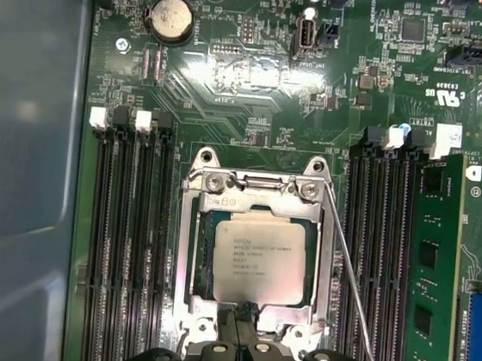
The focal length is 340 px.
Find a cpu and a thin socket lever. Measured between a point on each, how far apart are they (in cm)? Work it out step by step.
Cpu: pixel (257, 260), depth ≈ 16.1 cm
Thin socket lever: pixel (350, 274), depth ≈ 16.8 cm
Difference in the image plane ≈ 4.8 cm
Depth difference = 16.8 − 16.1 = 0.7 cm
Total distance = √(difference in the image plane² + depth difference²) = √(4.8² + 0.7²) = 4.9 cm
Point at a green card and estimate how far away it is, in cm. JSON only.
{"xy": [435, 258], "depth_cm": 15.0}
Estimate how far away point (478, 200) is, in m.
0.173
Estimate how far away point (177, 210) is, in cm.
16.8
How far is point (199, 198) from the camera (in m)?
0.166
